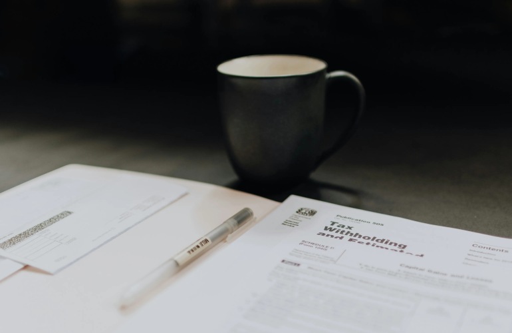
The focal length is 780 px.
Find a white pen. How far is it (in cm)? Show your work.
Pixel: (185, 257)
Edge pixels: (120, 302), (252, 210)
Apparent size = sqrt((252 - 120)^2 + (302 - 210)^2) = 161 px
Actual size ≈ 10.7 cm
Distance = focal length * actual size / apparent size = 780 * 10.7 / 161 = 51.8 cm
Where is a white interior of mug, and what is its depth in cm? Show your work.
Pixel: (271, 65)
Edge pixels: (217, 68), (326, 64)
Apparent size = sqrt((326 - 217)^2 + (68 - 64)^2) = 109 px
Actual size ≈ 9.1 cm
Distance = focal length * actual size / apparent size = 780 * 9.1 / 109 = 65.1 cm
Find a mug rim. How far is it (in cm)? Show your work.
Pixel: (271, 76)
Edge pixels: (217, 68), (326, 65)
Apparent size = sqrt((326 - 217)^2 + (68 - 65)^2) = 109 px
Actual size ≈ 8.6 cm
Distance = focal length * actual size / apparent size = 780 * 8.6 / 109 = 61.5 cm
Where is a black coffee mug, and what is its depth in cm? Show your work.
Pixel: (278, 116)
Edge pixels: (267, 186), (288, 54)
Apparent size = sqrt((288 - 267)^2 + (186 - 54)^2) = 134 px
Actual size ≈ 10.5 cm
Distance = focal length * actual size / apparent size = 780 * 10.5 / 134 = 61.1 cm
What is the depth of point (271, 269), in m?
0.52
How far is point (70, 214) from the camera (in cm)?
59.1
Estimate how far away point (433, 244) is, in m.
0.54
